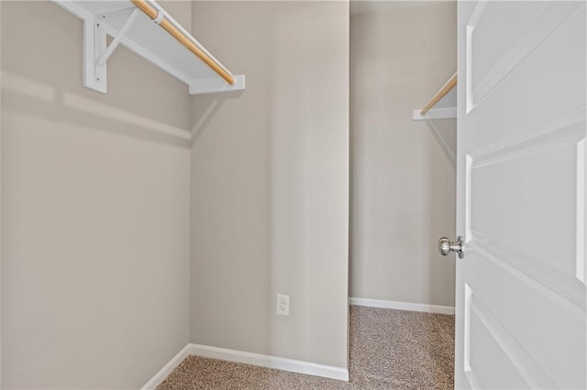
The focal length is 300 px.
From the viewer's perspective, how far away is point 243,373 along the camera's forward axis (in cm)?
154

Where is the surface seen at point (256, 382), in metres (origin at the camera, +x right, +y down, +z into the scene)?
(-0.18, 0.92, 1.48)

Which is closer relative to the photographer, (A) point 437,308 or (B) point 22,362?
(B) point 22,362

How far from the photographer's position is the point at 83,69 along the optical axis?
3.39 feet

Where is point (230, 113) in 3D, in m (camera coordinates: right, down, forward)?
(-0.34, -0.44, 1.62)

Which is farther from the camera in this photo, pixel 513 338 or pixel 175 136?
pixel 175 136

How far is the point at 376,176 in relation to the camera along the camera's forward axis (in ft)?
7.98

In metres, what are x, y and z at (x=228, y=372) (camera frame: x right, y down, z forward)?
(-0.34, 0.92, 1.55)

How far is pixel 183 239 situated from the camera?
1.63 meters

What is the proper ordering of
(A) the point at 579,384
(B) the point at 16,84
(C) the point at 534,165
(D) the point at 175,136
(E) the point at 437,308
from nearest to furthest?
(A) the point at 579,384
(C) the point at 534,165
(B) the point at 16,84
(D) the point at 175,136
(E) the point at 437,308

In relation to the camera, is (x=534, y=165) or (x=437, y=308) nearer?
(x=534, y=165)

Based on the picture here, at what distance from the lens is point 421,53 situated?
2342mm

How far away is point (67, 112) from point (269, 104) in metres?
0.88

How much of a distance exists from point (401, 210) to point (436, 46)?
4.26 feet

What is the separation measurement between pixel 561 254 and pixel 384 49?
2.37m

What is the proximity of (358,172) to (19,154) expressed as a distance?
2083 mm

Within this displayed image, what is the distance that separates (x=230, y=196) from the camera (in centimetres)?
163

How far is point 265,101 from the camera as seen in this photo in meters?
1.58

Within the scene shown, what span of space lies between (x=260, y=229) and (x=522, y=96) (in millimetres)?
1268

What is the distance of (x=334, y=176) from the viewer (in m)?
1.51

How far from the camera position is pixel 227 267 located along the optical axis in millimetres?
1645

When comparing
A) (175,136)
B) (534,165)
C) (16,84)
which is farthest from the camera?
(175,136)

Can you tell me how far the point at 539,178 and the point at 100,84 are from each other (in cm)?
130
